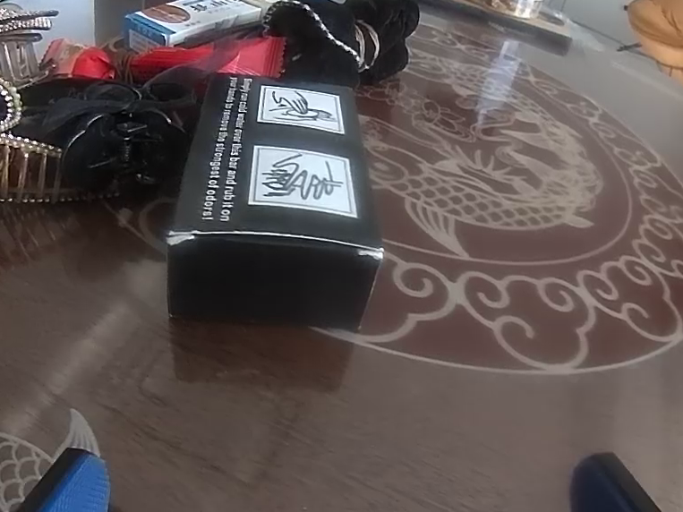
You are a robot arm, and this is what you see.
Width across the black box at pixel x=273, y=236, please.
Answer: 5.4 centimeters
